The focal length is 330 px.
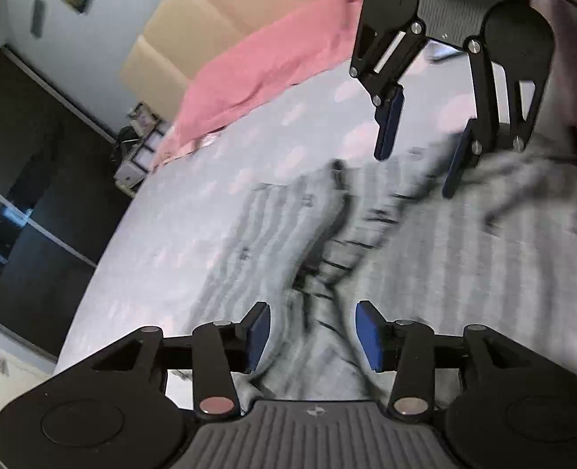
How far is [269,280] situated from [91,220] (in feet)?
7.25

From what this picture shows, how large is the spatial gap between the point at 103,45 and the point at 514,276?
2.05 meters

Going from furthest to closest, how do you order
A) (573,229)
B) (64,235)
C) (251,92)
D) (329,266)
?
(64,235) > (251,92) > (329,266) > (573,229)

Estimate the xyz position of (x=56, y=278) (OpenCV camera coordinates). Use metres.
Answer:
(-1.615, 0.304, 1.890)

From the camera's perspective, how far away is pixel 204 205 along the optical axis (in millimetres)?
702

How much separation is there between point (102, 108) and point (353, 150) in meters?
2.23

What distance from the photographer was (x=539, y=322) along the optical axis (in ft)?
0.54

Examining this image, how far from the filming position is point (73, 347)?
1.01m

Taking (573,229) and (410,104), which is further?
(410,104)

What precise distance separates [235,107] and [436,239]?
829 millimetres

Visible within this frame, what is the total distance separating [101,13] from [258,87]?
3.998ft

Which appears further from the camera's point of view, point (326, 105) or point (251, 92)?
point (251, 92)

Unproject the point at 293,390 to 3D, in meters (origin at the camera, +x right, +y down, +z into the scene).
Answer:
(0.003, 0.134, 0.265)

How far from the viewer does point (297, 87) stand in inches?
28.58

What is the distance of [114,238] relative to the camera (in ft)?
4.55

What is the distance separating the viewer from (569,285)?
0.16 m

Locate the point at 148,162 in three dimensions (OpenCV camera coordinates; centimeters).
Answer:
(-79.3, -40.2, 173.2)

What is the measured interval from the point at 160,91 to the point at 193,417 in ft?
5.71

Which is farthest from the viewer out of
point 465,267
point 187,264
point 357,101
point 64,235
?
point 64,235

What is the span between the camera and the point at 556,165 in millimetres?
198

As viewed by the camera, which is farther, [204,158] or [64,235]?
[64,235]

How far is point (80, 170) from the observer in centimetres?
203.6

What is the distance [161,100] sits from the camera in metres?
1.56
